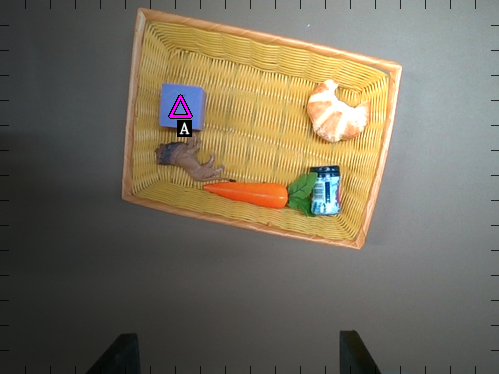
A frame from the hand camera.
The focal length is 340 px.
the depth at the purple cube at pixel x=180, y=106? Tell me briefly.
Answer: The depth of the purple cube at pixel x=180, y=106 is 50.7cm.
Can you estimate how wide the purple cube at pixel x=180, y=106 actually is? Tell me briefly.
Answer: In reality, the purple cube at pixel x=180, y=106 is 6.7cm wide.
